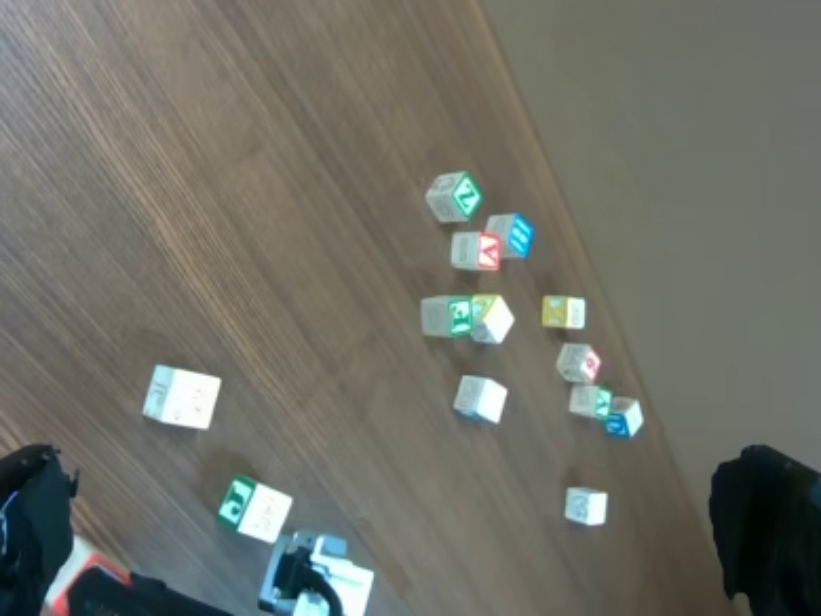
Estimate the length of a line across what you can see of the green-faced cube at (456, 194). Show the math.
True size ≈ 4.1 cm
Endpoints: (435, 216), (471, 180)
Apparent size = √((471 - 435)² + (216 - 180)²) = 51 px
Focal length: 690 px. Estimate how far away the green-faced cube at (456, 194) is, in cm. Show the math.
Depth = focal length · true size / apparent size = 690 · 4.1 / 51 = 55.5 cm
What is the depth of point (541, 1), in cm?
59.0
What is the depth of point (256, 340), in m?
0.454
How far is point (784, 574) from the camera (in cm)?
8.3
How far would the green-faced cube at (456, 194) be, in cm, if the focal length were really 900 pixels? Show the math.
Depth = focal length · true size / apparent size = 900 · 4.1 / 51 = 72.4 cm
